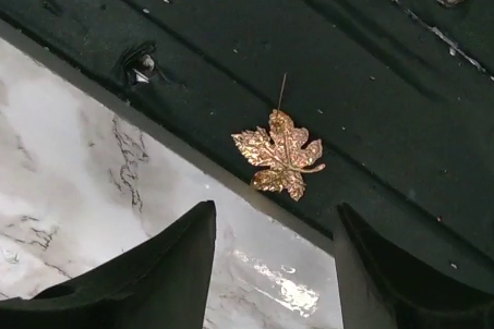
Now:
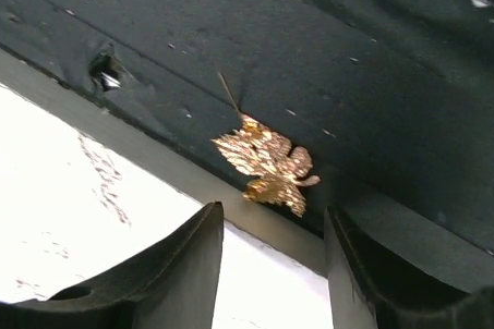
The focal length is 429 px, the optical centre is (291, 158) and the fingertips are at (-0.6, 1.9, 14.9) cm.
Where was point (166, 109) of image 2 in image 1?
[190, 105]
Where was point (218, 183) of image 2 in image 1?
[226, 173]
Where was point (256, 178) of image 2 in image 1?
[265, 168]
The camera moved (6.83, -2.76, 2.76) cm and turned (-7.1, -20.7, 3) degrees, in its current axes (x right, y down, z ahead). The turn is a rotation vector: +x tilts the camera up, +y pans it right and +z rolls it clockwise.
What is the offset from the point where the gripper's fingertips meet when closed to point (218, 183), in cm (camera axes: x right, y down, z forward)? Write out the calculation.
Same point in image 1: (226, 173)
Lens distortion: small
With the camera's turn undone = (226, 173) rotated by (7.1, 20.7, -3) degrees = (382, 118)
Shift in x = 382 - 218 = 164 px
Pixels from centre = 382 - 291 = 91 px
Depth = (focal length * move right - pixels from centre * move ahead) / shift = (429 * 6.83 - 91 * 2.76) / 164 = (2930.07 - 251.16) / 164 = 2678.91 / 164 = 16.3 cm
Right of the camera = (x - centre x) * depth / focal length = (218 - 291) * 16.3 / 429 = -2.8 cm
Down from the camera = (y - centre y) * depth / focal length = (183 - 158) * 16.3 / 429 = 0.9 cm
Offset = (right, down, depth) - fingertips = (-2.8, 0.9, 16.3) - (-0.6, 1.9, 14.9) = (-2.2, -1.0, 1.4) cm
If I closed now, would that point be between the fingertips? no
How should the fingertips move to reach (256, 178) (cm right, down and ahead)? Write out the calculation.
Same point in image 1: (265, 168)
Lens distortion: small
With the camera's turn undone = (265, 168) rotated by (7.1, 20.7, -3) degrees = (424, 111)
Shift in x = 424 - 256 = 168 px
Pixels from centre = 424 - 291 = 133 px
Depth = (focal length * move right - pixels from centre * move ahead) / shift = (429 * 6.83 - 133 * 2.76) / 168 = (2930.07 - 367.08) / 168 = 2562.99 / 168 = 15.3 cm
Right of the camera = (x - centre x) * depth / focal length = (256 - 291) * 15.3 / 429 = -1.2 cm
Down from the camera = (y - centre y) * depth / focal length = (178 - 158) * 15.3 / 429 = 0.7 cm
Offset = (right, down, depth) - fingertips = (-1.2, 0.7, 15.3) - (-0.6, 1.9, 14.9) = (-0.6, -1.2, 0.4) cm
If I closed now, would that point be between the fingertips? maybe
